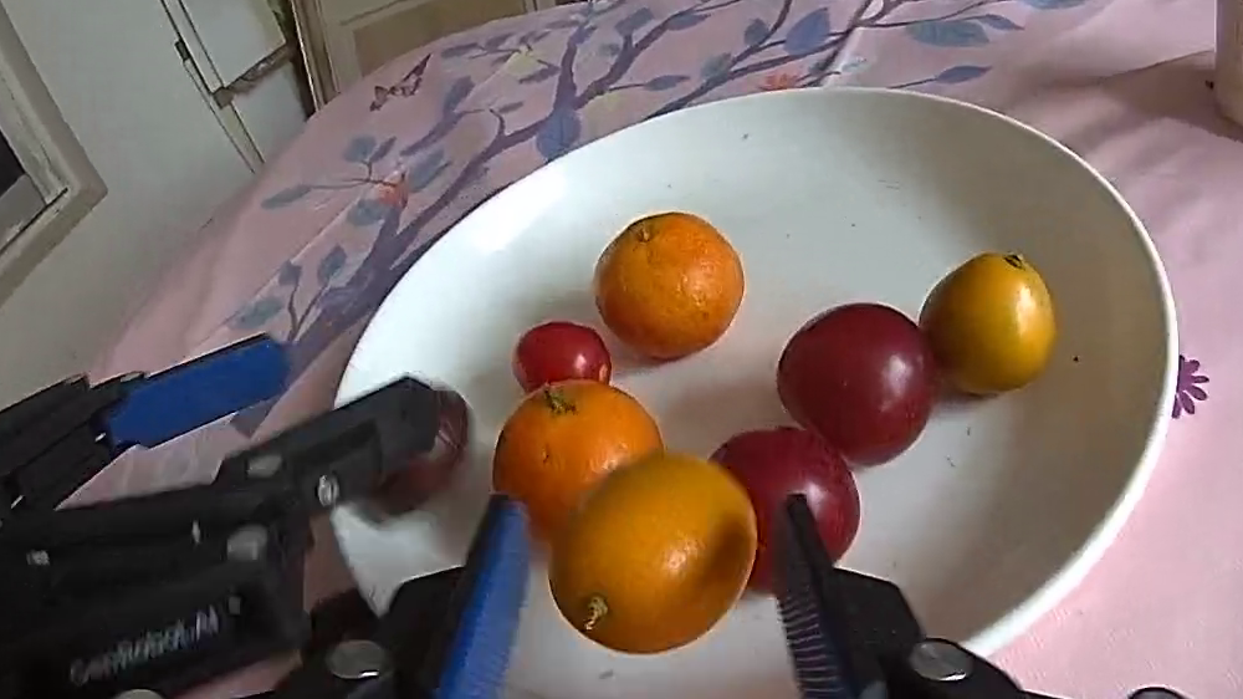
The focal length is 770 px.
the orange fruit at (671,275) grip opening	4.4 cm
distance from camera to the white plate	28.8 cm
